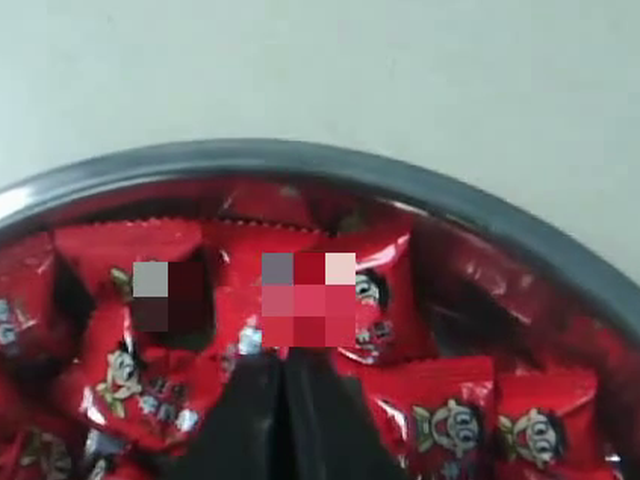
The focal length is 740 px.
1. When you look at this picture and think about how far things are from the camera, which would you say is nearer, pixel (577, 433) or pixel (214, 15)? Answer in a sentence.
In this photo, of pixel (577, 433) and pixel (214, 15), the one closer to the camera is pixel (577, 433).
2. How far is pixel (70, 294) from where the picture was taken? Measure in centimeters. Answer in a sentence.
The camera sees pixel (70, 294) at a depth of 15.9 centimetres.
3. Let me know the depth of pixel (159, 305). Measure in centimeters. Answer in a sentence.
The camera's distance to pixel (159, 305) comes out to 15.8 centimetres.
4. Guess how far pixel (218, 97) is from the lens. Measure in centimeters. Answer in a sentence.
In this image, the depth of pixel (218, 97) is roughly 19.6 centimetres.
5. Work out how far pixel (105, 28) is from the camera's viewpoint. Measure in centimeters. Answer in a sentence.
Pixel (105, 28) lies at roughly 20.0 centimetres from the camera.
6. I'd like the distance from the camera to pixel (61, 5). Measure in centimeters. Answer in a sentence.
Along the camera's viewing axis, pixel (61, 5) is 20.1 centimetres out.
